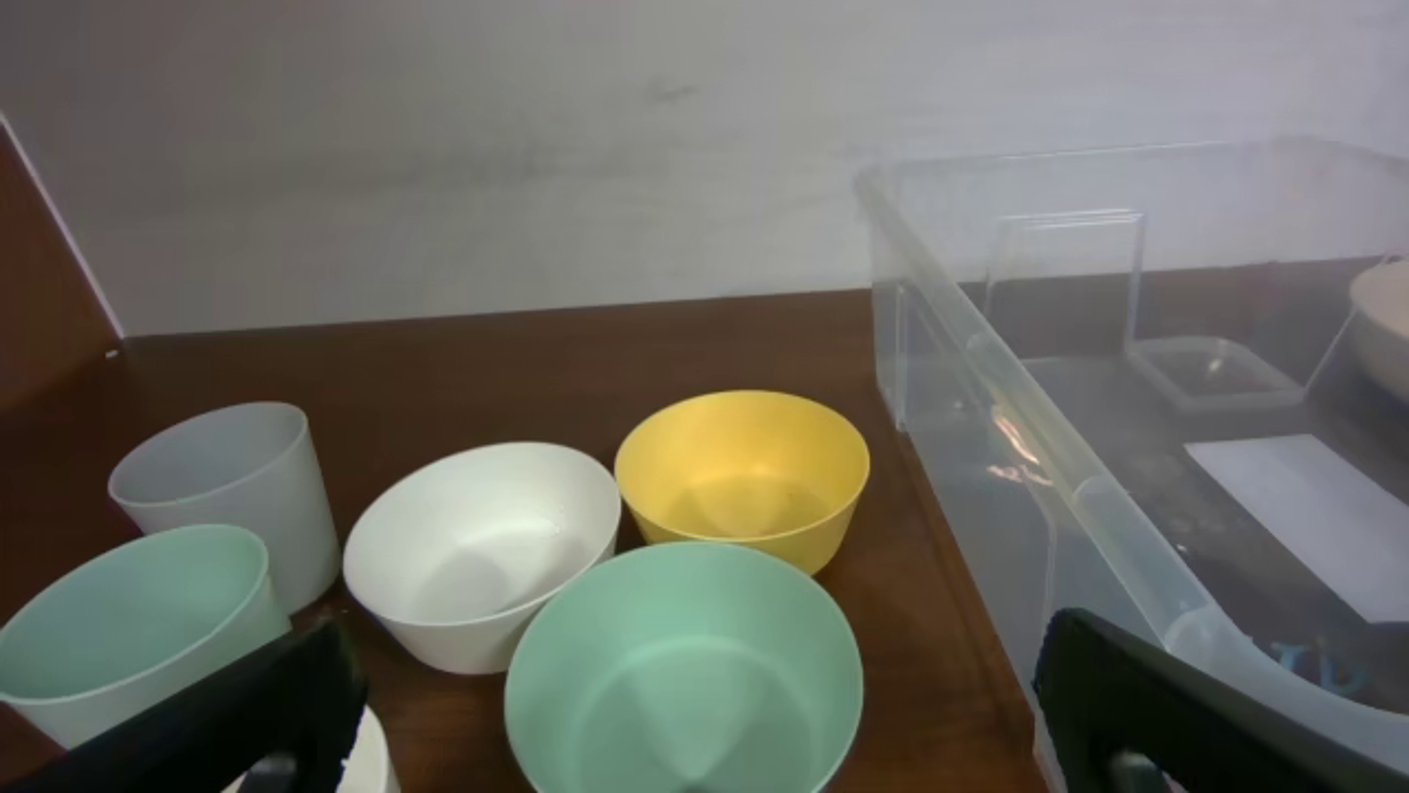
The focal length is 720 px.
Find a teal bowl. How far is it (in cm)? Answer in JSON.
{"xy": [687, 664], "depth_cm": 29.0}
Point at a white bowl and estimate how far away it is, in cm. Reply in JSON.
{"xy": [492, 527], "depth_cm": 36.6}
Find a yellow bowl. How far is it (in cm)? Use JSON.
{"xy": [745, 463], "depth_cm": 39.8}
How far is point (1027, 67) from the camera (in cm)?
53.0
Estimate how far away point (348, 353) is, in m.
0.580
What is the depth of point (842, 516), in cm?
31.0
